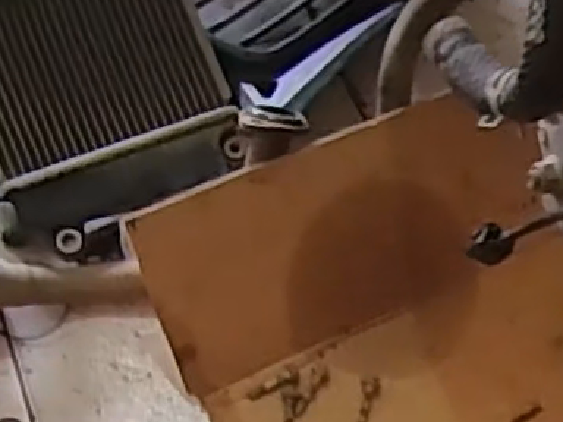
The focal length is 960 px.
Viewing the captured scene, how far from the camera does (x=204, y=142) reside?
2.176ft

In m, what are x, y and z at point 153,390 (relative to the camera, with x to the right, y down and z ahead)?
(-0.086, 0.120, 0.631)

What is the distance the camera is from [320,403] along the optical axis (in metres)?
0.629

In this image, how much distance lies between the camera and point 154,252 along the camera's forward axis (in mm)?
587

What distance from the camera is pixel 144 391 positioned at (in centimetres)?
63.1

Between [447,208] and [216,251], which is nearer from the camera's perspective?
[216,251]

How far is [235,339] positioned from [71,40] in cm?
25.2

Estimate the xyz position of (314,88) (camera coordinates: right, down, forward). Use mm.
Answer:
(24, -88, 701)

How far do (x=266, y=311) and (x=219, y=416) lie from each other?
0.250 ft

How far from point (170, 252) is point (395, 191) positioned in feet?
0.533

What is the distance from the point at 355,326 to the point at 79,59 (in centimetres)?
27.5

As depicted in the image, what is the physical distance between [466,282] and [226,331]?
0.183 meters

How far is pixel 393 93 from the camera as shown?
25.31 inches

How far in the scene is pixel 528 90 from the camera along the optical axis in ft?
1.205

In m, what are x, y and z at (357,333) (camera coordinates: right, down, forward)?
(0.052, 0.085, 0.657)

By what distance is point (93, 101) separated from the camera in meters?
0.691

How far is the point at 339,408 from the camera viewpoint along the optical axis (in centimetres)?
62.8

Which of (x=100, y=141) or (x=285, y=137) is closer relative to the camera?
(x=285, y=137)

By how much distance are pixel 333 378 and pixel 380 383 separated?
0.103ft

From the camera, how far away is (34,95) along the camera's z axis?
68.5 centimetres
